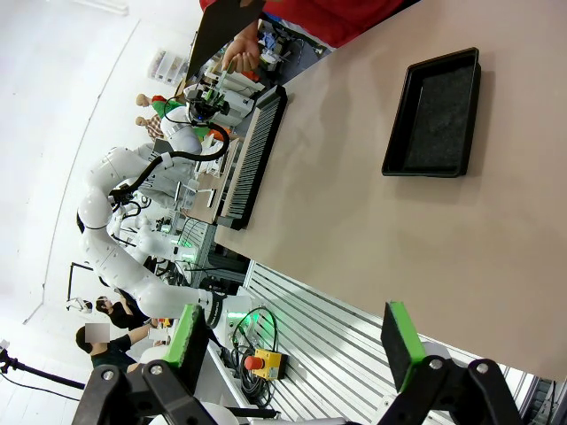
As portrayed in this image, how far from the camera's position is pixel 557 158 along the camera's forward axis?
23.5 cm

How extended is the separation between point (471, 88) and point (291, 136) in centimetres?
57.1

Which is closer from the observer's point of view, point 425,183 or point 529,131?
point 529,131

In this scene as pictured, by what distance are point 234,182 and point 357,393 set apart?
87.3 centimetres

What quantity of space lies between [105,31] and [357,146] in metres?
5.930

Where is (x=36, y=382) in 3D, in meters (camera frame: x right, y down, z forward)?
(-2.890, 1.907, 2.548)

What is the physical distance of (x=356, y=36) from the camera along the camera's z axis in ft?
2.450

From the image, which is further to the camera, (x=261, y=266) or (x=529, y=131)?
(x=261, y=266)

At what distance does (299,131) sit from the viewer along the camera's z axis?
0.819m

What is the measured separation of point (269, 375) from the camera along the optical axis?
2.594ft

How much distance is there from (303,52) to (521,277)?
13.518 feet

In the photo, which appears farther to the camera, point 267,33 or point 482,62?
point 267,33

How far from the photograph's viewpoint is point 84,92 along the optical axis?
438.4 centimetres

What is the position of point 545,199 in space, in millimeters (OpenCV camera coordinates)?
(259, -20, 242)

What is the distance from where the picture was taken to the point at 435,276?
1.130ft

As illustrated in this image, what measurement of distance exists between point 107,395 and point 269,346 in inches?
35.19

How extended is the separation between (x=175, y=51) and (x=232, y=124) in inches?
69.65

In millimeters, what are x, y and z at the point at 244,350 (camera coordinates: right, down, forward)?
(-134, 442, 1015)

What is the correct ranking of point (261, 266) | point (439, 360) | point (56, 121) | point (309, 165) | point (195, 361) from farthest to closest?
point (56, 121) > point (261, 266) > point (309, 165) > point (195, 361) > point (439, 360)

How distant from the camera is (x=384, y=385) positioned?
0.519 meters

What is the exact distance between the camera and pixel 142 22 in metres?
4.605

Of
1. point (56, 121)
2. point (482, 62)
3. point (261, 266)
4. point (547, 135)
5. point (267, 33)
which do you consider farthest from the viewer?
point (56, 121)

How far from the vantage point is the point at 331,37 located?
768 millimetres
